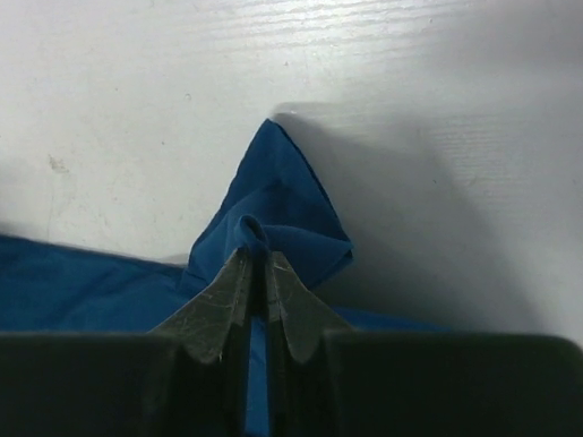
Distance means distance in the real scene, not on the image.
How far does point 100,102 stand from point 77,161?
57mm

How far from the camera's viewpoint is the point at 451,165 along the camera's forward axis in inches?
8.71

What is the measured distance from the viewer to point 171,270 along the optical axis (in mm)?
333

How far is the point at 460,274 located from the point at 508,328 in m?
0.042

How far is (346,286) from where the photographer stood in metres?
0.280

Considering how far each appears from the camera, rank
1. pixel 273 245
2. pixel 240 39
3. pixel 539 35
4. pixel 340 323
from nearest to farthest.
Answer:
pixel 340 323
pixel 273 245
pixel 539 35
pixel 240 39

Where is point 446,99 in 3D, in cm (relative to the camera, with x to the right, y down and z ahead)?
(7.2, -5.5, 20.7)

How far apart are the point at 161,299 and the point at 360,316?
0.160 metres

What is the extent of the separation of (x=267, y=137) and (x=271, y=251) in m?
0.114

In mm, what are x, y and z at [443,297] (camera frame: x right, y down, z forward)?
(86, 44, 259)

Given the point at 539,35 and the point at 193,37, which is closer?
the point at 539,35

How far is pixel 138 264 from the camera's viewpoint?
34.3cm

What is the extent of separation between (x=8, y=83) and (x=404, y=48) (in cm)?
27.6

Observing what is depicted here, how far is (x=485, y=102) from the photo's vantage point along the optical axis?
202 mm

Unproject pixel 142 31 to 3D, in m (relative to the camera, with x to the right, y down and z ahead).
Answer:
(-0.086, -0.108, 0.248)

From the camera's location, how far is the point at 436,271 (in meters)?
0.252

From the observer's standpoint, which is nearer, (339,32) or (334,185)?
(339,32)

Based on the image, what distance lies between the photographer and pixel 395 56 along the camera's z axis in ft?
0.677

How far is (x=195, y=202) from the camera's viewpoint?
0.294 m

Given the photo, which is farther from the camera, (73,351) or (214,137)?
(214,137)

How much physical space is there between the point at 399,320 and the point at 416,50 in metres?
0.154

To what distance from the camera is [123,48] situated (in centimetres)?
25.7

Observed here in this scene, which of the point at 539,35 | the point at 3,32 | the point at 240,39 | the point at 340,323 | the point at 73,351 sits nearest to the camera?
the point at 73,351
